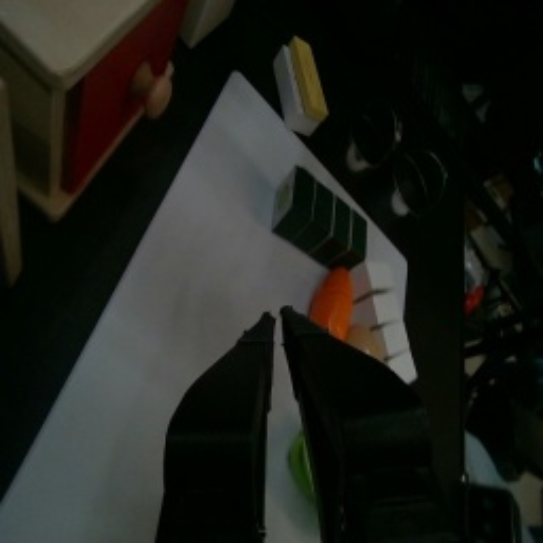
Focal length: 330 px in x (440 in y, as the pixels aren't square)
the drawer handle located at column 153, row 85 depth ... 21.4 centimetres
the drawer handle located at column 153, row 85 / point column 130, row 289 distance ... 10.5 centimetres
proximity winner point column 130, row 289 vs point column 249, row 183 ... point column 130, row 289
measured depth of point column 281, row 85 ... 37.7 centimetres
